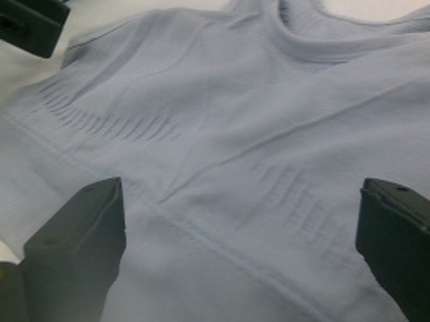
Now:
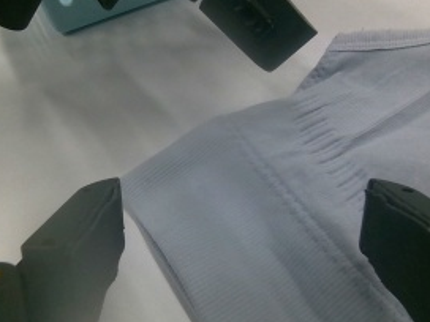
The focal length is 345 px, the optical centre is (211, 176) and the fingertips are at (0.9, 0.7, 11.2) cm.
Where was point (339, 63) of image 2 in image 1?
[74, 55]
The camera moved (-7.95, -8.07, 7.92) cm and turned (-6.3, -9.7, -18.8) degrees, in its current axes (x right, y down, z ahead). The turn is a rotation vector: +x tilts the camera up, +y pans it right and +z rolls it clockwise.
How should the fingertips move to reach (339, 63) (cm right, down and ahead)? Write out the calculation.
Same point in image 1: (74, 55)
Lens distortion: small
Without the rotation = (74, 55) rotated by (6.3, 9.7, 18.8) degrees = (184, -12)
Parallax in x = 184 − 339 = -155 px
Pixels from centre = 184 − 211 = -27 px
Depth = (focal length × move right − pixels from centre × move ahead) ÷ parallax = (345 × (-7.95) − (-27) × 7.92) ÷ (-155) = (-2742.75 − (-213.84)) ÷ (-155) = -2528.91 ÷ (-155) = 16.3 cm
Right of the camera = (x − centre x) × depth ÷ focal length = (339 − 211) × 16.3 ÷ 345 = 6.0 cm
Down from the camera = (y − centre y) × depth ÷ focal length = (63 − 176) × 16.3 ÷ 345 = -5.3 cm
From the fingertips = (right, down, depth) − fingertips = (6.0, -5.3, 16.3) − (0.9, 0.7, 11.2) = (5.1, -6.0, 5.1) cm
If I closed now, would that point be between the fingertips? no
